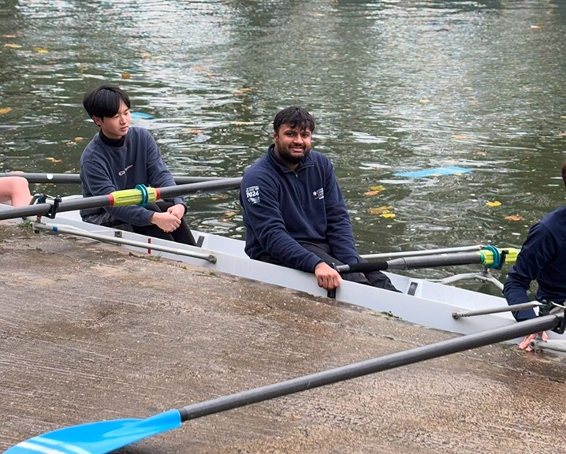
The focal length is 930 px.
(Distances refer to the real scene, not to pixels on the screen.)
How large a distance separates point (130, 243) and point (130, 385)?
2.15 meters

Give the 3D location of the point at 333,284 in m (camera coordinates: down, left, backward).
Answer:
(0.35, -0.31, -5.60)

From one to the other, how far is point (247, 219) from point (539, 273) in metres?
1.90

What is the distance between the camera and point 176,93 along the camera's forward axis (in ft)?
44.6

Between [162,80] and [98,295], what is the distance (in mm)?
9330

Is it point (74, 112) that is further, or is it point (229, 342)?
point (74, 112)

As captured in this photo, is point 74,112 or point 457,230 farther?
point 74,112

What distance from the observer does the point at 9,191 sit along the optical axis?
7234mm

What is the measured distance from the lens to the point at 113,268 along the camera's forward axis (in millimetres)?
6066

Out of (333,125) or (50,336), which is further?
(333,125)

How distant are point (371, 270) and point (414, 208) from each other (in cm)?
311

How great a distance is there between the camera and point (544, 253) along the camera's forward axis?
472 cm

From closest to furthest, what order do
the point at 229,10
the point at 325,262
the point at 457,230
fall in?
1. the point at 325,262
2. the point at 457,230
3. the point at 229,10

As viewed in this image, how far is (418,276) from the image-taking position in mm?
7359

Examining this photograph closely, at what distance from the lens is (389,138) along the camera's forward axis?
11.2 meters

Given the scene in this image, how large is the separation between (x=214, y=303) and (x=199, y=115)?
7125 millimetres

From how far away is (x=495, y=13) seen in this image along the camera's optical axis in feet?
71.9

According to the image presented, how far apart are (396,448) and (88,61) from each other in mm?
13040

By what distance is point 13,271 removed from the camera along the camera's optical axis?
5.92 m

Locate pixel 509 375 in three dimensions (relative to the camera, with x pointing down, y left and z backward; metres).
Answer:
(0.75, -1.14, -4.71)

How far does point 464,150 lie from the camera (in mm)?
10703

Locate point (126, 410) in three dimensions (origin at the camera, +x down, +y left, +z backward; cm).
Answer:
(83, 71, -421)

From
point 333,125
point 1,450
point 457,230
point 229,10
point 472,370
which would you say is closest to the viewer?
point 1,450
